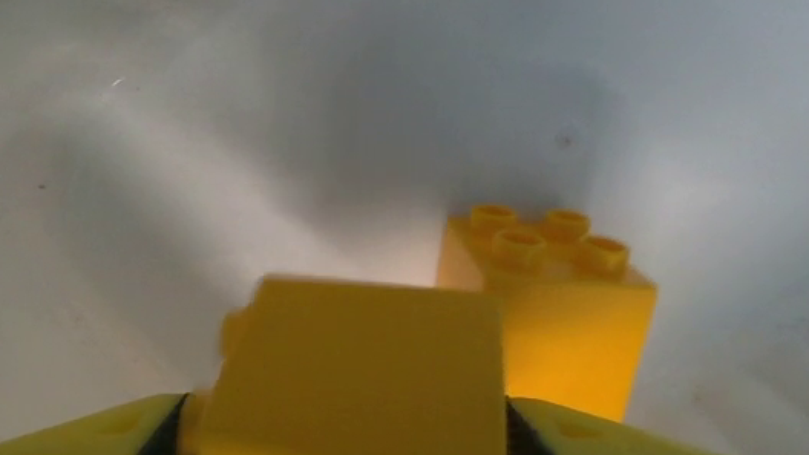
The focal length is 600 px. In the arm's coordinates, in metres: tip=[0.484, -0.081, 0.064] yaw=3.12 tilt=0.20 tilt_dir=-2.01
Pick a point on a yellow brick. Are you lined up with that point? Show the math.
Yellow brick: at (360, 408)
Going straight down, the gripper lands at: (345, 426)
Error right in the image ≈ 0.002 m
Error up in the image ≈ 0.010 m
Image right, in the arm's axes = (cos(yaw), sin(yaw)) = (cos(3.12), sin(3.12)) = (-1.000, 0.022)
Image up, in the arm's axes = (-sin(yaw), cos(yaw)) = (-0.022, -1.000)
Move = error right × image right + error up × image up = 0.002 × (-1.000, 0.022) + 0.010 × (-0.022, -1.000) = (-0.002, -0.010) m
Target = tip + move = (0.484, -0.081) + (-0.002, -0.010) = (0.482, -0.091) m
Distance to move = √((-0.002)² + (-0.010)²) = 0.010 m
Lined up (within 0.02 m)? 0.010 < 0.02, so yes
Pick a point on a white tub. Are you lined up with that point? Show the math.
White tub: at (153, 71)
Going straight down, the gripper lands at: (345, 426)
Error right in the image ≈ -0.035 m
Error up in the image ≈ 0.051 m
Image right, in the arm's axes = (cos(yaw), sin(yaw)) = (cos(3.12), sin(3.12)) = (-1.000, 0.022)
Image up, in the arm's axes = (-sin(yaw), cos(yaw)) = (-0.022, -1.000)
Move = error right × image right + error up × image up = -0.035 × (-1.000, 0.022) + 0.051 × (-0.022, -1.000) = (0.034, -0.052) m
Target = tip + move = (0.484, -0.081) + (0.034, -0.052) = (0.518, -0.133) m
Distance to move = √(0.034² + (-0.052)²) = 0.062 m
Lined up (within 0.02 m)? 0.062 ≥ 0.02, so no
